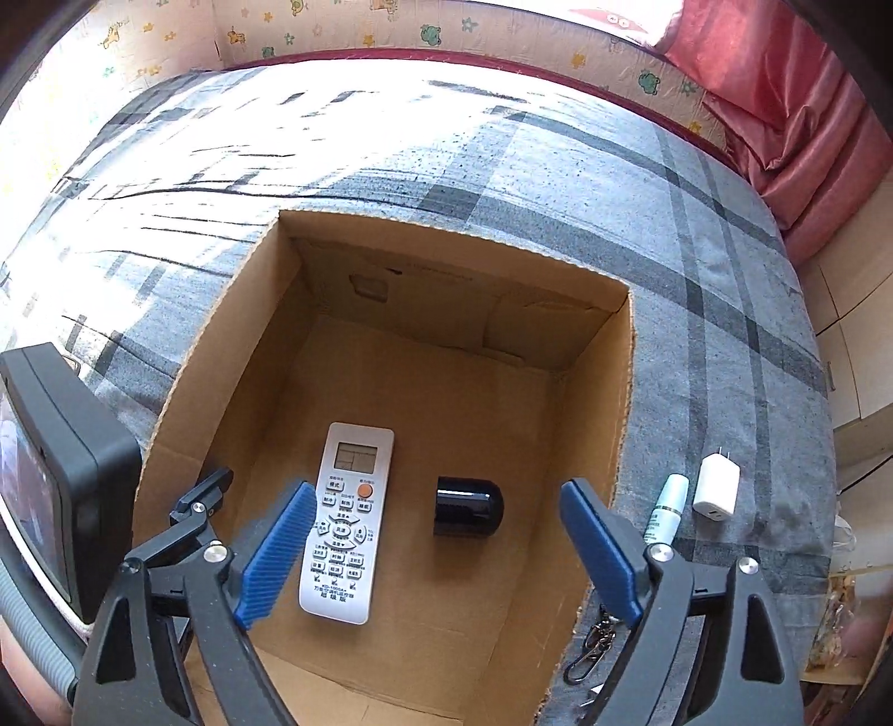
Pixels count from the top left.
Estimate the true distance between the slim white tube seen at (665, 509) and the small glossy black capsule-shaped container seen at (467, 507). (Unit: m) About 0.16 m
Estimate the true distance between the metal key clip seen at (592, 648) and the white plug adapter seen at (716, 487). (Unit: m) About 0.17 m
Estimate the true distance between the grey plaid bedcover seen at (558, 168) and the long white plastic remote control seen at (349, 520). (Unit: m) About 0.48 m
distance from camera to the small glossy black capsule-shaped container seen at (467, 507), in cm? About 19 cm
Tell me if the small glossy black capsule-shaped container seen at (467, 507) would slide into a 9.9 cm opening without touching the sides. Yep
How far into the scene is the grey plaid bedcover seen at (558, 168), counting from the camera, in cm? About 39 cm
